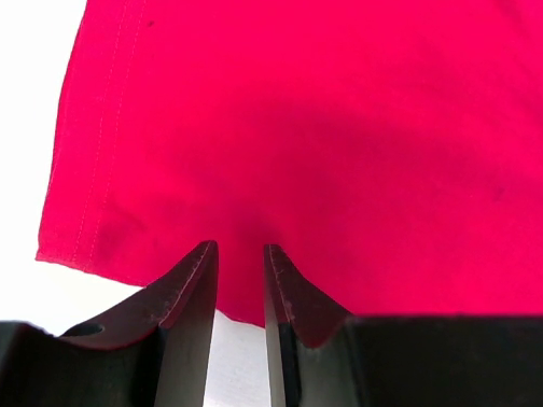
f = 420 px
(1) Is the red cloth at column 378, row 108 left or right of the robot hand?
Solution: right
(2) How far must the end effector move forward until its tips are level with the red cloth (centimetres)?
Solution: 5
